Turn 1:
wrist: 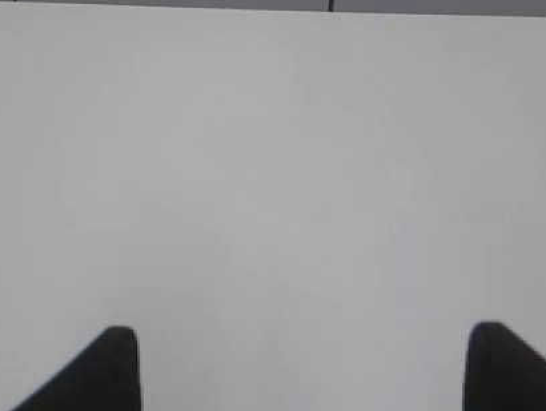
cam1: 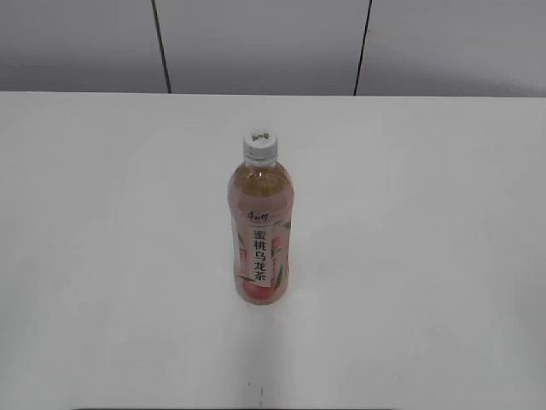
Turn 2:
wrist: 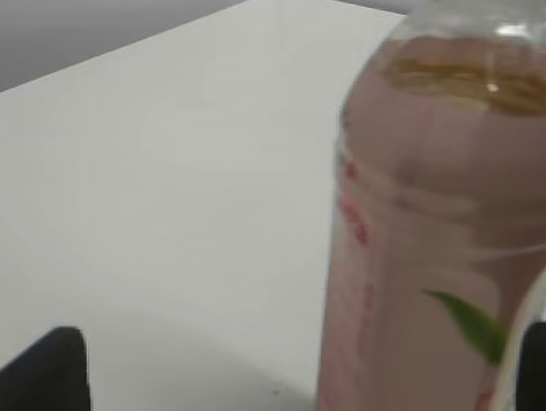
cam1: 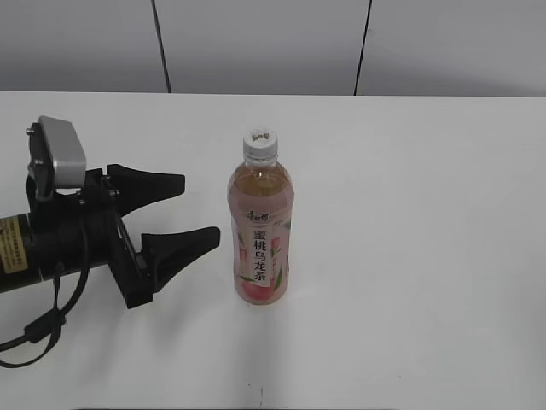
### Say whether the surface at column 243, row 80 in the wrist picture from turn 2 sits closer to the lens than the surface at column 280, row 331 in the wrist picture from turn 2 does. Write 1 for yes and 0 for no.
0

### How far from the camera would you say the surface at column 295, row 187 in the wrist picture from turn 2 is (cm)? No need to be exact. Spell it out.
forty centimetres

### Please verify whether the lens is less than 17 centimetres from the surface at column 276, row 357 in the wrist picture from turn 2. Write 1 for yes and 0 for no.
0

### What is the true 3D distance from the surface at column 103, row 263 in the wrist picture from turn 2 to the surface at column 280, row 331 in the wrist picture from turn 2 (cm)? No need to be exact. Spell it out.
nine centimetres

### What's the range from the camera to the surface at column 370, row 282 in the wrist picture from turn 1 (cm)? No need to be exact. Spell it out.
thirty-nine centimetres

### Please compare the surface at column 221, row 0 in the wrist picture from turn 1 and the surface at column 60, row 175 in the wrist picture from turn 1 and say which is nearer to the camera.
the surface at column 60, row 175 in the wrist picture from turn 1

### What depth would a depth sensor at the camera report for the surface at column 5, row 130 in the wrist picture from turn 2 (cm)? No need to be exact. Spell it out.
forty-two centimetres

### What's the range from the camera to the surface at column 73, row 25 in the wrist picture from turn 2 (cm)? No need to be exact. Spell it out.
fifty-nine centimetres

